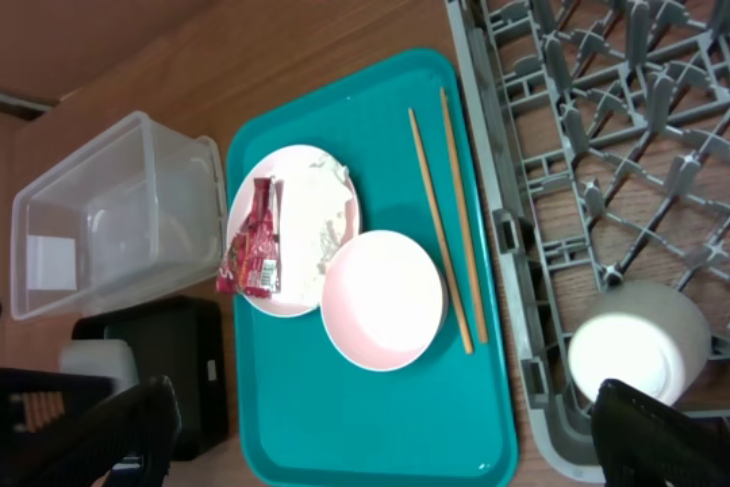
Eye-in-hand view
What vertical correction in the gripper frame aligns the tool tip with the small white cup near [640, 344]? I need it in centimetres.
7.1 centimeters down
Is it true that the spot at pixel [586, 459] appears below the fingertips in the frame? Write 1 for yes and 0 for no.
1
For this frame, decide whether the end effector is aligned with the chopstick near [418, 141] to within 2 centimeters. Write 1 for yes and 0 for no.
0
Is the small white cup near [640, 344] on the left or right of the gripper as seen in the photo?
right
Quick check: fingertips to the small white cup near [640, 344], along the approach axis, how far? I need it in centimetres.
about 11.2 centimeters
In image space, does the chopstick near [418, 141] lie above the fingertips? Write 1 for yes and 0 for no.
1
